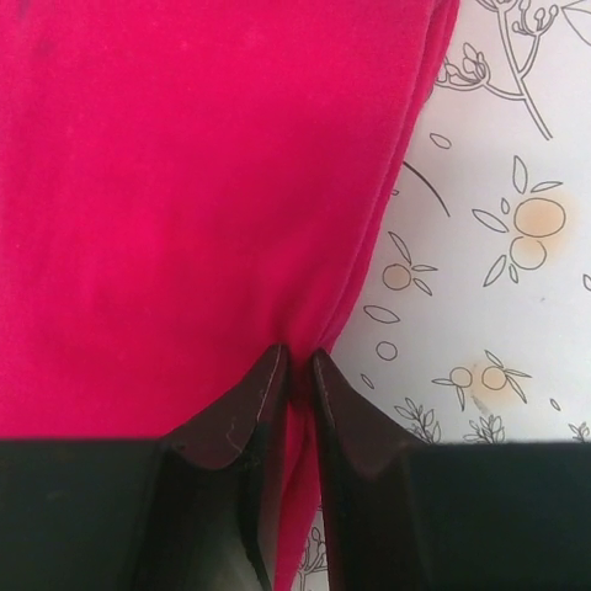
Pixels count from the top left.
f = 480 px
[request] Gripper needs to go left or right to reach the red cloth at x=156, y=179? Reply in plain English.
[reply] To center on the red cloth at x=156, y=179, the arm must translate left.
[request] gripper pushed 0.1 meters where it points... still short of the red cloth at x=156, y=179? Write 1 for yes and 0 for no.
[reply] 0
